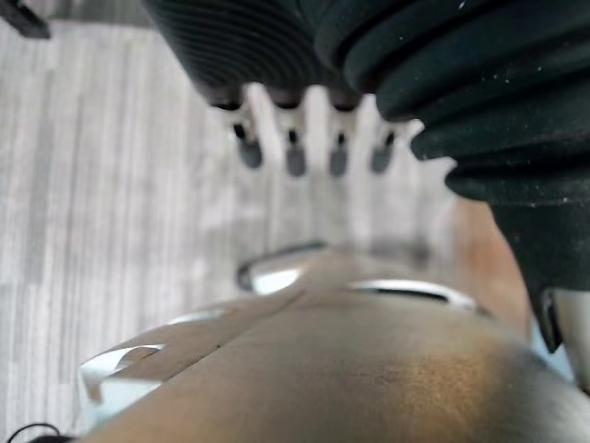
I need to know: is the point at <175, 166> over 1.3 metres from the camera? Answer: nope
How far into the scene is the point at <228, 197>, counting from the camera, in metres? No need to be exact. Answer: 0.52 metres
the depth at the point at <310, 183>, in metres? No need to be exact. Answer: 0.54 metres
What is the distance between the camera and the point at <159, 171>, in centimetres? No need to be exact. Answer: 51 centimetres
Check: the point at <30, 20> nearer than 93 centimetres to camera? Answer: yep
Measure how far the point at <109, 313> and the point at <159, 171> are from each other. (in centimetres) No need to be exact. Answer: 26 centimetres
